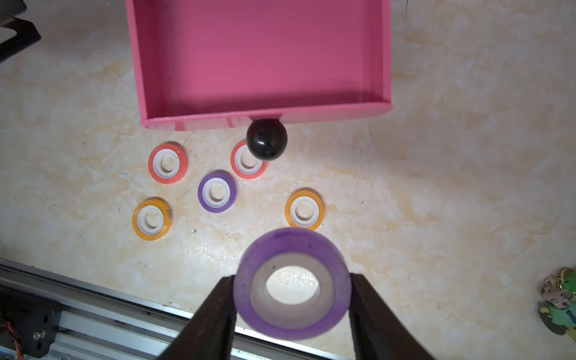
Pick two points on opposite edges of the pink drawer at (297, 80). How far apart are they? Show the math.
True span ≈ 18.0 cm
Edges: (136, 80), (391, 80)
Apparent span = 391 - 136 = 255 px
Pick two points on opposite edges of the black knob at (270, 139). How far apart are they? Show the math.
True span ≈ 3.0 cm
Edges: (246, 139), (287, 139)
Apparent span = 287 - 246 = 41 px
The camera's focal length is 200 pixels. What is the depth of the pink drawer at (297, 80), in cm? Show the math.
Distance from the camera = focal length * true span / apparent span = 200 * 18.0 / 255 = 14.1 cm
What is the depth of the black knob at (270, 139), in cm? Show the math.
Distance from the camera = focal length * true span / apparent span = 200 * 3.0 / 41 = 14.6 cm
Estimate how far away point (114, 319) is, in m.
0.294
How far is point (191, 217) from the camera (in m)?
0.295
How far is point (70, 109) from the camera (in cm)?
30.8
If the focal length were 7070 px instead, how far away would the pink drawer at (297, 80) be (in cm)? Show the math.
Distance from the camera = focal length * true span / apparent span = 7070 * 18.0 / 255 = 499.1 cm
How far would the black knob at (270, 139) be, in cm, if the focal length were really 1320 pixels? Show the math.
Distance from the camera = focal length * true span / apparent span = 1320 * 3.0 / 41 = 96.6 cm
